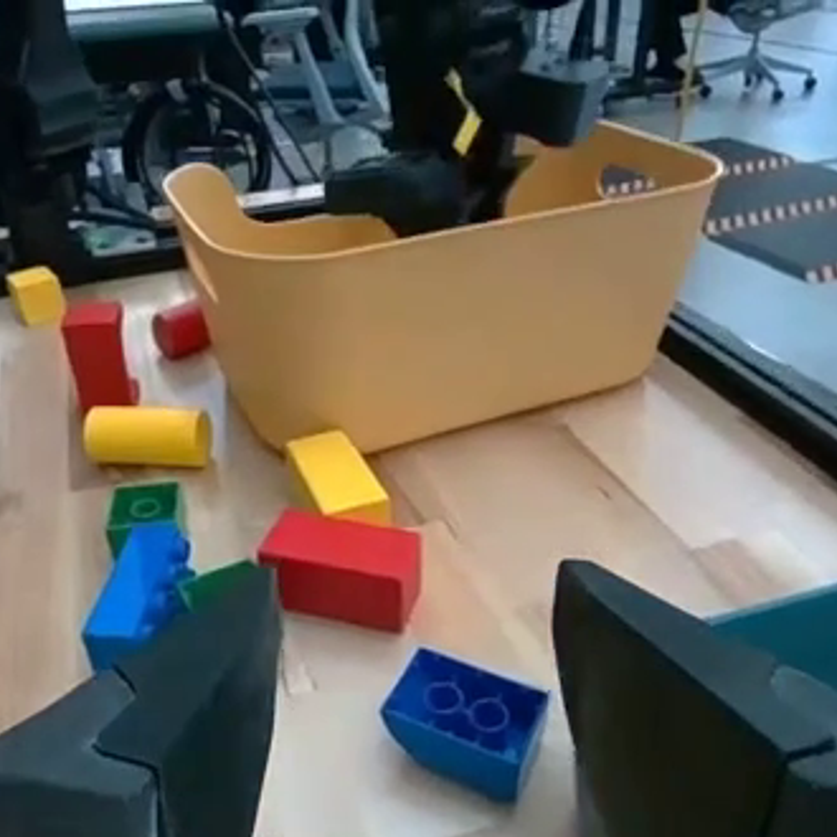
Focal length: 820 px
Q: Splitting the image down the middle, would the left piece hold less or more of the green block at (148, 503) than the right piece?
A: more
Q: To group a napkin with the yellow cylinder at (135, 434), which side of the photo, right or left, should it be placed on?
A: left
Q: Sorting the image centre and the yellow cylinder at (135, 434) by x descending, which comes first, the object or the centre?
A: the centre
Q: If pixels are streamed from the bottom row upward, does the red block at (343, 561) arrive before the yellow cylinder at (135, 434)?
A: yes
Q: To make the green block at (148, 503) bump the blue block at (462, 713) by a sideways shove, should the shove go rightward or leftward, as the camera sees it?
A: rightward
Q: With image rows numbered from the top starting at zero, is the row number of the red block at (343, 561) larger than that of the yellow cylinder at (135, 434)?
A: yes
